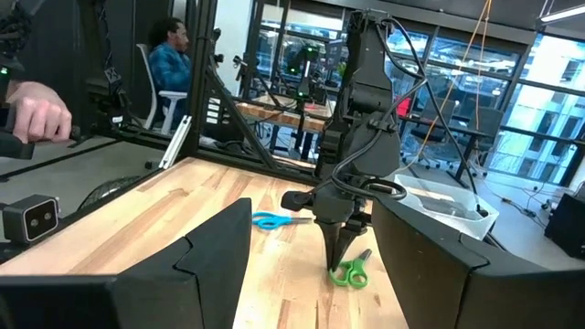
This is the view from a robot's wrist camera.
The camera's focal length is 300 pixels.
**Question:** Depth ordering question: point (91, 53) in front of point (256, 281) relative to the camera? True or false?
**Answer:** false

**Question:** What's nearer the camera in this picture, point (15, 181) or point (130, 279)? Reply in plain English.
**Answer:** It looks like point (130, 279) is nearer.

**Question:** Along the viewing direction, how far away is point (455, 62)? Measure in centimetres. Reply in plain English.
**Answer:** Roughly 382.5 cm from the viewpoint.

